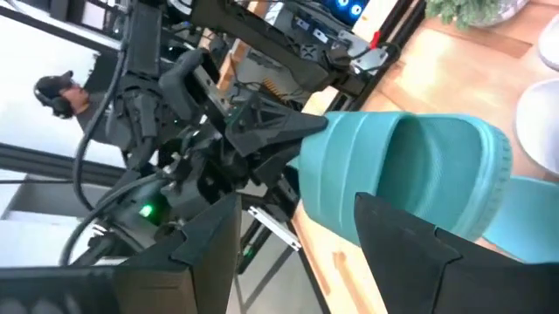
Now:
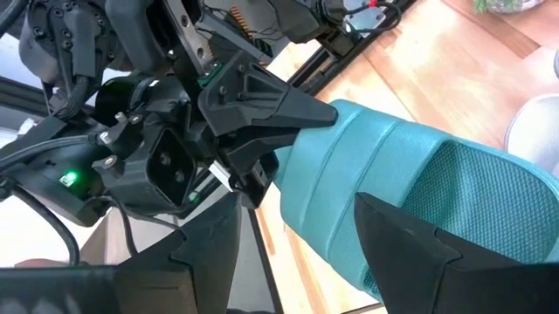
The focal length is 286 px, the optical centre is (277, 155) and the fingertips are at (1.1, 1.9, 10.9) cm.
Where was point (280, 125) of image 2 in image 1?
[287, 138]
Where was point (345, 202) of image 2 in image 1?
[342, 186]
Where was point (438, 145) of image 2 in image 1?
[397, 120]
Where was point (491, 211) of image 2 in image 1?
[465, 175]
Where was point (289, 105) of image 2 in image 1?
[291, 123]
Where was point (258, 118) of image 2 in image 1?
[270, 137]
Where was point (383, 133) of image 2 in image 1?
[358, 125]
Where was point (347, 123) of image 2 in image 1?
[334, 125]
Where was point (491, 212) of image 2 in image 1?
[466, 176]
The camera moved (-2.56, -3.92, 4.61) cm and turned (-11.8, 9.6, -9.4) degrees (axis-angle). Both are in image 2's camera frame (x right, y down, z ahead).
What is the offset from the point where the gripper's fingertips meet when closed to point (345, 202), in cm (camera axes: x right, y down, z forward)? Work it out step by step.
Same point in image 1: (342, 186)
Lens distortion: small
With the camera's turn undone = (342, 186) rotated by (11.8, -9.6, 9.4) degrees = (292, 133)
Disparity in y = 133 - 202 = -69 px
Pixels from centre = 133 - 155 = -22 px
Depth = (focal length * move down - pixels from centre * move ahead) / disparity = (286 * (-3.92) - (-22) * 4.61) / (-69) = (-1121.12 - (-101.42)) / (-69) = -1019.7 / (-69) = 14.8 cm
Right of the camera = (x - centre x) * depth / focal length = (345 - 277) * 14.8 / 286 = 3.5 cm
Down from the camera = (y - centre y) * depth / focal length = (202 - 155) * 14.8 / 286 = 2.4 cm
Offset = (right, down, depth) - fingertips = (3.5, 2.4, 14.8) - (1.1, 1.9, 10.9) = (2.4, 0.5, 3.9) cm
Between the fingers? no
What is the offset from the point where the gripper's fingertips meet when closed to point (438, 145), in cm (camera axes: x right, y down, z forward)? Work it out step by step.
Same point in image 1: (397, 120)
Lens distortion: small
With the camera's turn undone = (397, 120) rotated by (11.8, -9.6, 9.4) degrees = (356, 78)
Disparity in x = 356 - 438 = -82 px
Pixels from centre = 356 - 277 = 79 px
Depth = (focal length * move right - pixels from centre * move ahead) / disparity = (286 * (-2.56) - 79 * 4.61) / (-82) = (-732.16 - 364.19) / (-82) = -1096.35 / (-82) = 13.4 cm
Right of the camera = (x - centre x) * depth / focal length = (438 - 277) * 13.4 / 286 = 7.5 cm
Down from the camera = (y - centre y) * depth / focal length = (145 - 155) * 13.4 / 286 = -0.5 cm
Offset = (right, down, depth) - fingertips = (7.5, -0.5, 13.4) - (1.1, 1.9, 10.9) = (6.4, -2.4, 2.5) cm
Between the fingers? no
